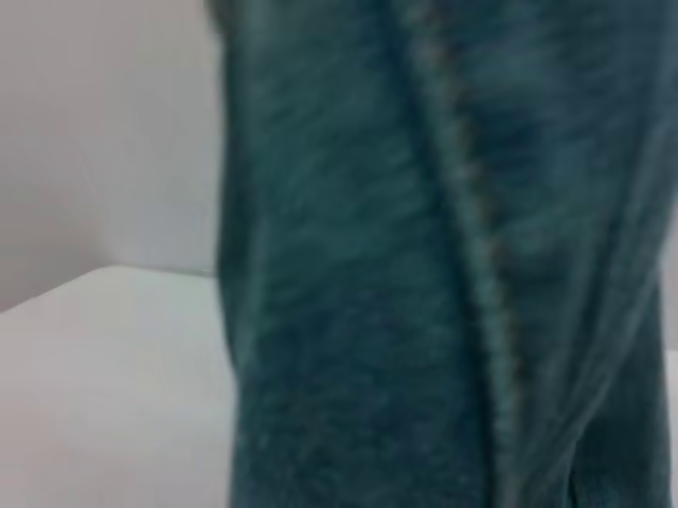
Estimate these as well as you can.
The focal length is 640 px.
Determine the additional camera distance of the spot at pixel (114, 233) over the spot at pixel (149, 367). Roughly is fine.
195 mm
